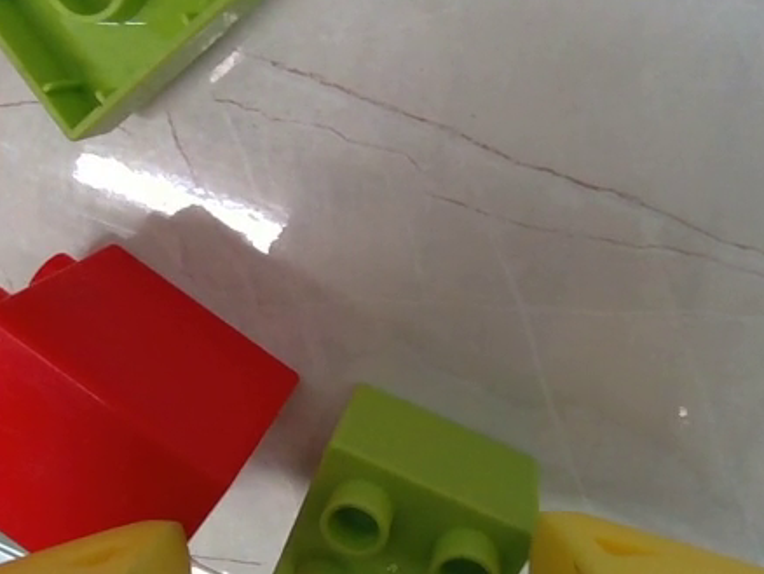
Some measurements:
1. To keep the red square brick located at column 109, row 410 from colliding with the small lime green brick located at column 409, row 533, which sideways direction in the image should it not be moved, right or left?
right
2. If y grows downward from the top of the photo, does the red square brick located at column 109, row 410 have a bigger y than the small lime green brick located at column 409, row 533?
no
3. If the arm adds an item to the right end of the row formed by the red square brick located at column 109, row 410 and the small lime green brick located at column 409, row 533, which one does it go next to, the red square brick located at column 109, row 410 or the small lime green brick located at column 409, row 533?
the small lime green brick
